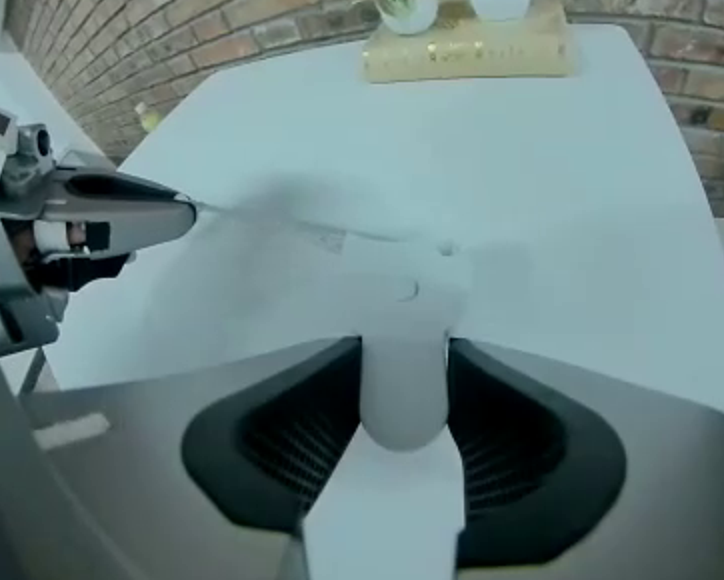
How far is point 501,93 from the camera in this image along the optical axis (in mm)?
215

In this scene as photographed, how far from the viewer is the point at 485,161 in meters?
0.194

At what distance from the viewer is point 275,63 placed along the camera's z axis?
43.9 cm

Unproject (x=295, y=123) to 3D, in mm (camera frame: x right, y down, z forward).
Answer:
(-83, -185, 309)

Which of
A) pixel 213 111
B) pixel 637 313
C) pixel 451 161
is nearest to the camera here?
pixel 637 313

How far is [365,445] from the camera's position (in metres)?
0.161

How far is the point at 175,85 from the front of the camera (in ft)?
2.145

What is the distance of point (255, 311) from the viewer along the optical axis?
0.218 metres

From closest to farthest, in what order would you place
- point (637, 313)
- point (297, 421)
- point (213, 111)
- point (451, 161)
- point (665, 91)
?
point (297, 421), point (637, 313), point (451, 161), point (665, 91), point (213, 111)

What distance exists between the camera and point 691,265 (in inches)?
4.44

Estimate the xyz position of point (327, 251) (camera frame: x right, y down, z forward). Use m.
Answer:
(-0.025, -0.027, 0.216)

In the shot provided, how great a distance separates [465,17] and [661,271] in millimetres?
305

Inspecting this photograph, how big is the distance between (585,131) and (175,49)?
33.55 inches

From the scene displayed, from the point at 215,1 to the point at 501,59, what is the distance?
552mm

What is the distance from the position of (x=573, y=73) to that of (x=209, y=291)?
38.3 cm

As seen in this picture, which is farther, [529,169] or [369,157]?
[369,157]

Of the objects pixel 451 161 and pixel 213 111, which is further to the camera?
pixel 213 111

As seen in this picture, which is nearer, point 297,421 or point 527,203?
point 297,421

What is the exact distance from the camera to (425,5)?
0.198 meters

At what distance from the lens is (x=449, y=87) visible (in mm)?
243

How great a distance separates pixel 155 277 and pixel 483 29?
405mm

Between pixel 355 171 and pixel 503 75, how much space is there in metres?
0.176

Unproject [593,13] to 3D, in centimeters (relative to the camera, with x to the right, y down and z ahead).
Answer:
(28.2, -32.3, 19.7)
